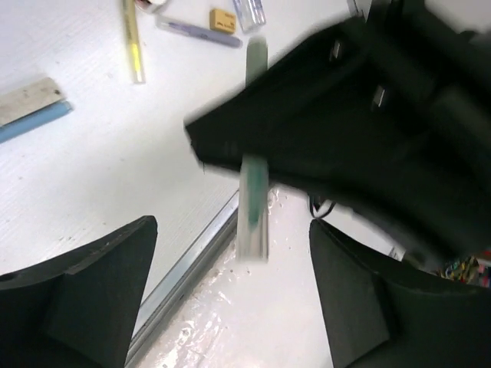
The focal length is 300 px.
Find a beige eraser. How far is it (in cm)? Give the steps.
Location: (223, 18)
Edges: (210, 18), (236, 23)
Size in the image = √((236 - 210)² + (23 - 18)²) = 26 px
Actual size ≈ 3.5 cm
Depth = focal length · actual size / size in the image = 300 · 3.5 / 26 = 40.4 cm
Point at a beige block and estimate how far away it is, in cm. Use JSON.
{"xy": [31, 100], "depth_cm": 25.4}
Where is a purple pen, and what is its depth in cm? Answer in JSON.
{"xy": [199, 32], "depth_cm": 35.3}
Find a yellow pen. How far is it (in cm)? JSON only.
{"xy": [132, 46], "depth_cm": 30.9}
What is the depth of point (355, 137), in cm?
11.3
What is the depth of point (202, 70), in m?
0.371
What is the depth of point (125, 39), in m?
0.307
